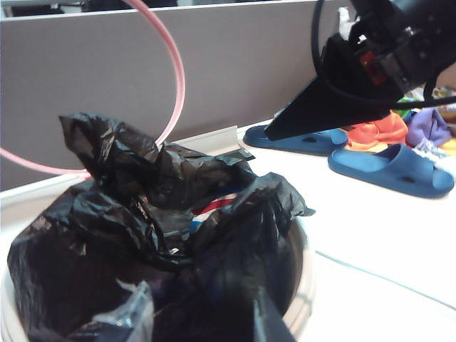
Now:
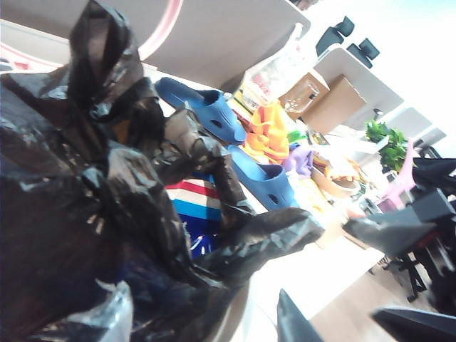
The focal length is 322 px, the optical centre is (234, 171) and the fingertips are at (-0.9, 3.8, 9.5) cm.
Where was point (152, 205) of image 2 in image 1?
[113, 222]
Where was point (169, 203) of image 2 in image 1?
[130, 216]
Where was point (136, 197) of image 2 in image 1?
[96, 221]
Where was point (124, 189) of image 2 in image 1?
[86, 219]
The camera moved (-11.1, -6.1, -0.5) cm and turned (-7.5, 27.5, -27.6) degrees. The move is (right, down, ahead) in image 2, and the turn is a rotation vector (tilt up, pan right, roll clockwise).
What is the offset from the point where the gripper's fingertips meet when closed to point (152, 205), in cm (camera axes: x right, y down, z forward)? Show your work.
Same point in image 1: (113, 222)
Lens distortion: small
With the camera's turn undone = (113, 222) rotated by (7.5, -27.5, 27.6) degrees = (-122, 58)
Parallax in x = -122 - 152 = -274 px
Pixels from centre = -122 - 234 = -356 px
Depth = (focal length × move right - pixels from centre × move ahead) / parallax = (322 × (-11.1) - (-356) × (-0.5)) / (-274) = (-3574.2 - 178) / (-274) = -3752.2 / (-274) = 13.7 cm
Right of the camera = (x - centre x) × depth / focal length = (152 - 234) × 13.7 / 322 = -3.5 cm
Down from the camera = (y - centre y) × depth / focal length = (205 - 171) × 13.7 / 322 = 1.4 cm
Offset = (right, down, depth) - fingertips = (-3.5, 1.4, 13.7) - (-0.9, 3.8, 9.5) = (-2.6, -2.4, 4.2) cm
Would the fingertips close on that exact spot? no
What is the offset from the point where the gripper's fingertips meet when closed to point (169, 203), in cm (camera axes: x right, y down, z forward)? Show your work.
Same point in image 1: (130, 216)
Lens distortion: small
With the camera's turn undone = (130, 216) rotated by (7.5, -27.5, 27.6) degrees = (-88, 64)
Parallax in x = -88 - 169 = -257 px
Pixels from centre = -88 - 234 = -322 px
Depth = (focal length × move right - pixels from centre × move ahead) / parallax = (322 × (-11.1) - (-322) × (-0.5)) / (-257) = (-3574.2 - 161) / (-257) = -3735.2 / (-257) = 14.5 cm
Right of the camera = (x - centre x) × depth / focal length = (169 - 234) × 14.5 / 322 = -2.9 cm
Down from the camera = (y - centre y) × depth / focal length = (203 - 171) × 14.5 / 322 = 1.4 cm
Offset = (right, down, depth) - fingertips = (-2.9, 1.4, 14.5) - (-0.9, 3.8, 9.5) = (-2.0, -2.4, 5.0) cm
Would the fingertips close on that exact spot? no
